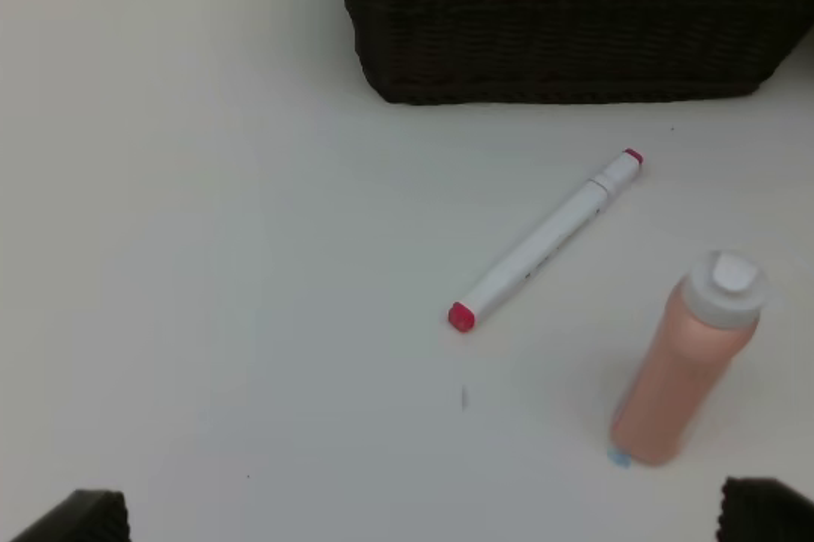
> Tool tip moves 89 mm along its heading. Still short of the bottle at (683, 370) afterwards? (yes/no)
yes
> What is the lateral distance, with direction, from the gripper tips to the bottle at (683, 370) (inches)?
4.2 in to the right
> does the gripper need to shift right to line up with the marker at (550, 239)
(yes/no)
yes
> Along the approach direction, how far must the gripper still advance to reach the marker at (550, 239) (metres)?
0.334 m
